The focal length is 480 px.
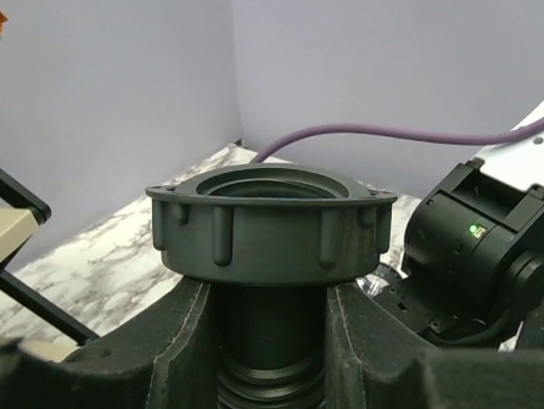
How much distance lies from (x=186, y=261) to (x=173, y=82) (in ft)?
2.92

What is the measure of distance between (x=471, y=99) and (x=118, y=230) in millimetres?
665

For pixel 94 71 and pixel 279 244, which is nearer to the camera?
pixel 279 244

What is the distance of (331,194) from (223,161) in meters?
0.95

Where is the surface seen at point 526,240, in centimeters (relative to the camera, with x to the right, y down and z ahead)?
(14.7, 2.1, 26.7)

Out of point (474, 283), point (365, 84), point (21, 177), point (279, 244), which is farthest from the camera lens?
point (365, 84)

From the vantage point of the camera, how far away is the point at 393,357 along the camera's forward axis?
0.07 meters

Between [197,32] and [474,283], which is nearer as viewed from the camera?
[474,283]

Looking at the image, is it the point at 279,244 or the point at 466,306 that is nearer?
the point at 279,244

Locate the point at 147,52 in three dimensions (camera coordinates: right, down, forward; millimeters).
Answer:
(-225, -276, 878)

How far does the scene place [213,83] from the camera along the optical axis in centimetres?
104.6

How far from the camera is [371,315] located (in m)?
0.09

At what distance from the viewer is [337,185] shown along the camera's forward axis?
145 mm

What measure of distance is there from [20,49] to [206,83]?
402 mm

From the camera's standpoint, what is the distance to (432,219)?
0.971ft

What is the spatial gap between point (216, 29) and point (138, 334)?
100.1cm

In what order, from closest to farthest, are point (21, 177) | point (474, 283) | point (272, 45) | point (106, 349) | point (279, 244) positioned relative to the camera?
point (106, 349), point (279, 244), point (474, 283), point (21, 177), point (272, 45)

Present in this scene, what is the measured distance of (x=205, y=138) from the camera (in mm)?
1076

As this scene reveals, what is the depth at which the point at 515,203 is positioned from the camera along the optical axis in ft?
0.93

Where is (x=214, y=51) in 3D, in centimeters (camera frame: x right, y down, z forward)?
(-12.1, -32.5, 102.1)

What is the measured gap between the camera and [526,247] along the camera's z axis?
0.885ft

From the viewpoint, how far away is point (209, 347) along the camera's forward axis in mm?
118

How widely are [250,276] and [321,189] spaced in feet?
0.16
